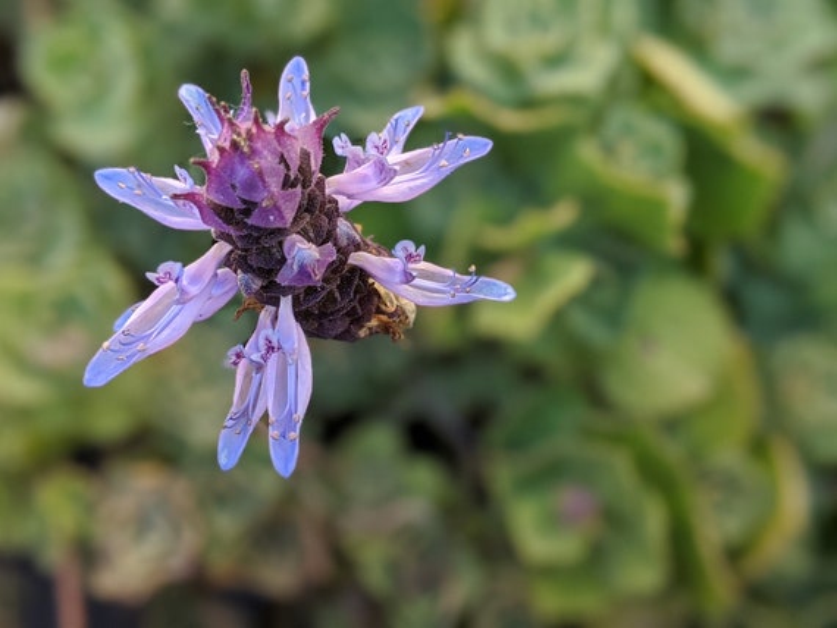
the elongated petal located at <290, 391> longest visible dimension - 2.3cm
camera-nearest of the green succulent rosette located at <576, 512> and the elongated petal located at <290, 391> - The elongated petal
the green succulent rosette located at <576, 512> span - 4.7cm
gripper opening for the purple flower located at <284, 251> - 5.3cm
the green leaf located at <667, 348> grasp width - 3.2cm
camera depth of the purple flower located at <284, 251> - 20.0cm
